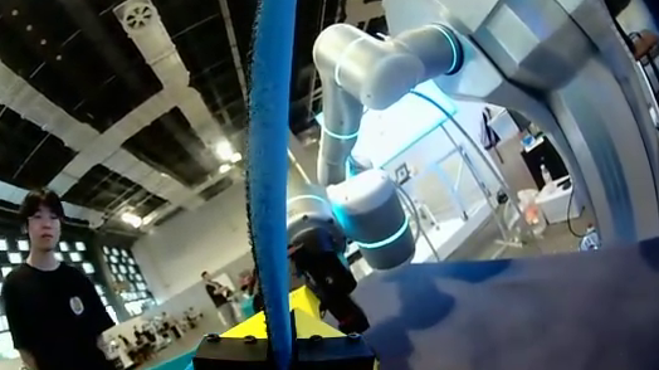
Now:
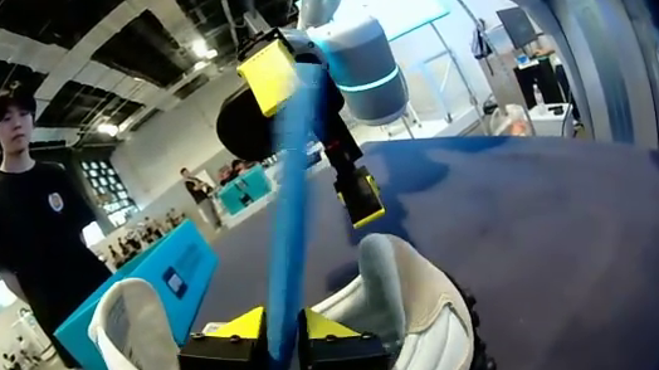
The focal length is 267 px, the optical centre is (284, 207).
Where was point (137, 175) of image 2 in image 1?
[157, 269]
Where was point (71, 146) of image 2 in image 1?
[94, 228]
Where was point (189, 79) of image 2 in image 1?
[213, 182]
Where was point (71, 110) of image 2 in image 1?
[97, 192]
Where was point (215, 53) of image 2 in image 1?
[239, 157]
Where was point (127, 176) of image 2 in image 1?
[147, 269]
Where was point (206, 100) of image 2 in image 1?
[229, 203]
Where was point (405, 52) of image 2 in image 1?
[420, 156]
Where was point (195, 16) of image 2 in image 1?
[221, 118]
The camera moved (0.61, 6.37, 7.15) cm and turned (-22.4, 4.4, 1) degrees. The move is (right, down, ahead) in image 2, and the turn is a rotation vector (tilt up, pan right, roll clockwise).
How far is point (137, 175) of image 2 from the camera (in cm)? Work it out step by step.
Match in image 1: (157, 269)
Lens distortion: too large to triangulate
Estimated depth ≈ 751.3 cm
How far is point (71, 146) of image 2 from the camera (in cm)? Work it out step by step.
Match in image 1: (94, 228)
Lens distortion: too large to triangulate
Estimated depth ≈ 651.6 cm
